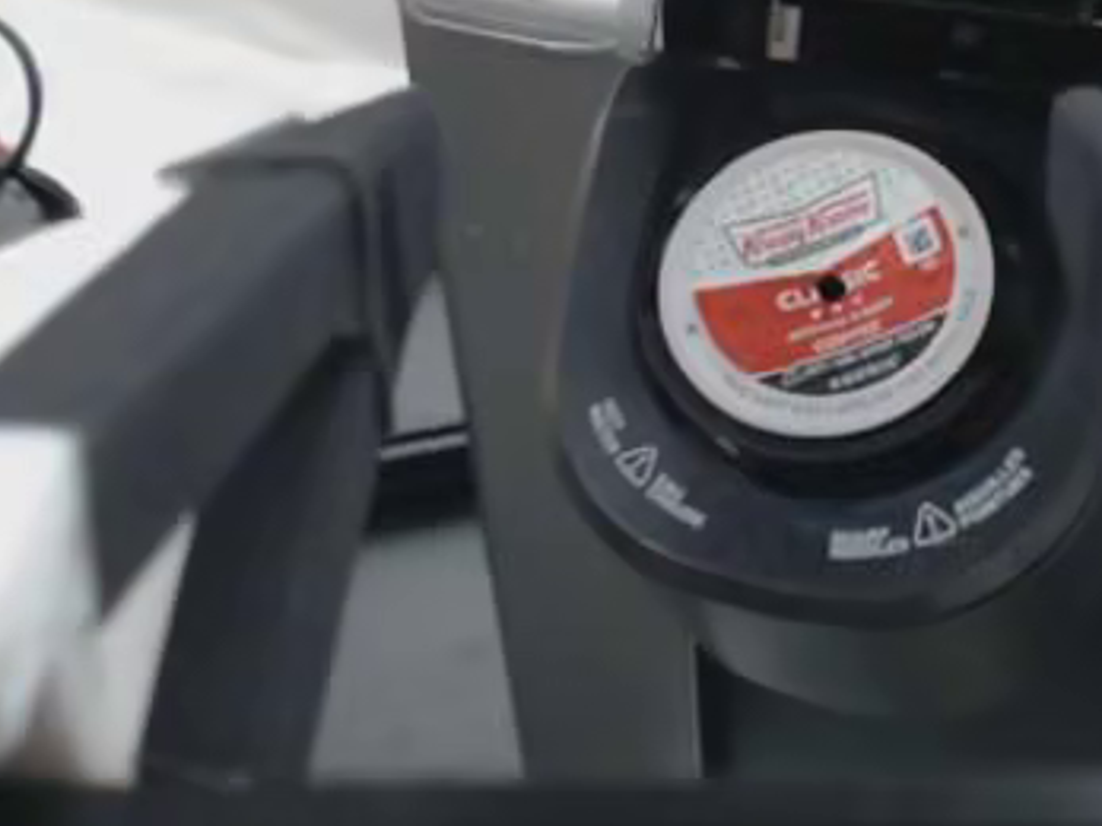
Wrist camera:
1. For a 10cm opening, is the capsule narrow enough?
yes
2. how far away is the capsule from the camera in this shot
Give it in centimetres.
Its depth is about 30.3cm.
